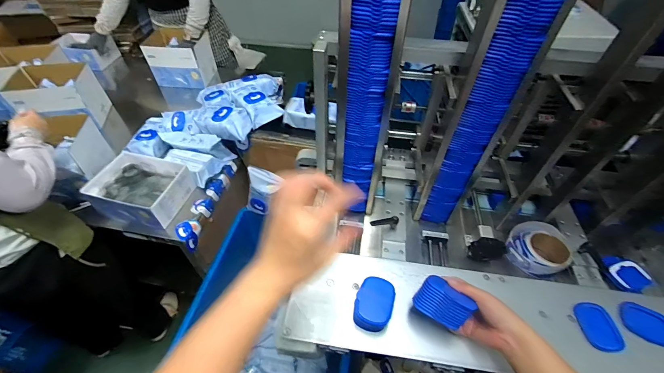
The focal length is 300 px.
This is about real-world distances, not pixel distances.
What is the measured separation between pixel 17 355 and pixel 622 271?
197.2cm

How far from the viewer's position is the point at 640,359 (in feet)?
1.621

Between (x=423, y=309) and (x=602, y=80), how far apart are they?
0.459 m

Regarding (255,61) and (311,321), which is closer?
(311,321)

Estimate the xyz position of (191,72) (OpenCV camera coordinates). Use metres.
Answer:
(-0.667, -0.542, 1.418)

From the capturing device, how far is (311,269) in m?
0.305

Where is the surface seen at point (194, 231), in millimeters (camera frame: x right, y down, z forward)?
(-444, 144, 964)

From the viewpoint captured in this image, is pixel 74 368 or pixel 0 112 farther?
pixel 0 112

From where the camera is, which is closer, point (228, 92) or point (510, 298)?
point (510, 298)

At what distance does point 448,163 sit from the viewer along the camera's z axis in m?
0.598

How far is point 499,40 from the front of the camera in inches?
16.53

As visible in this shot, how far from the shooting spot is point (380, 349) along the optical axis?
513 mm

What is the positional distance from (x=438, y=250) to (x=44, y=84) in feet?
5.472

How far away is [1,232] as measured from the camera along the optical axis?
0.707m

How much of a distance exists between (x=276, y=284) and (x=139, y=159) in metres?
0.952

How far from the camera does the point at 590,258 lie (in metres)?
0.608

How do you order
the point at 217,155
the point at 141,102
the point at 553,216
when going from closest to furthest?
the point at 553,216 < the point at 217,155 < the point at 141,102

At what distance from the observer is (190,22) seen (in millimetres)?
1425

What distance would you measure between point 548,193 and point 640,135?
21.6 cm

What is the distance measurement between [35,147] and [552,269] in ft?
4.142

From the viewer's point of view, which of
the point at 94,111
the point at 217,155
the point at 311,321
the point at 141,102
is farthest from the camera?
the point at 141,102

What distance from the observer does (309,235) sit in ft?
0.968

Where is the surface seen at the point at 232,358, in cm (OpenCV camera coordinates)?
(-10.0, 17.3, 30.0)
